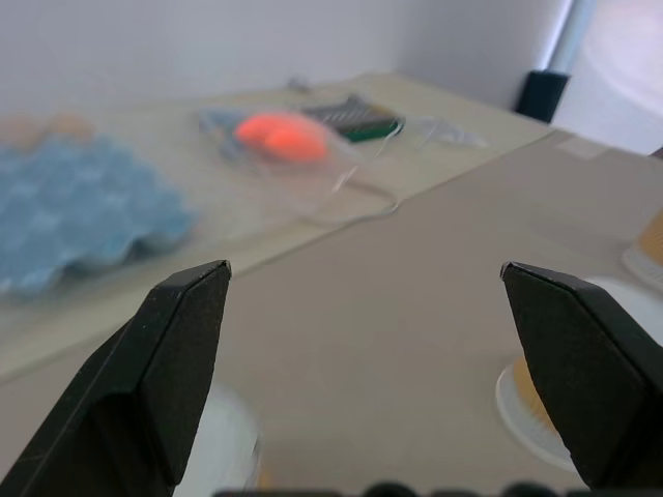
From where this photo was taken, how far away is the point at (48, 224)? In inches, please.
11.4 in.
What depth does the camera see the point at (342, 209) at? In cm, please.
41.8 cm.
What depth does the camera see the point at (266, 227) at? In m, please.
0.376 m.
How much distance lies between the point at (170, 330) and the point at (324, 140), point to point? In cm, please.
42.1 cm.
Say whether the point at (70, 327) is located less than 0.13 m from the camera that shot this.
No.
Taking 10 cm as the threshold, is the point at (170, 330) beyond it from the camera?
No.
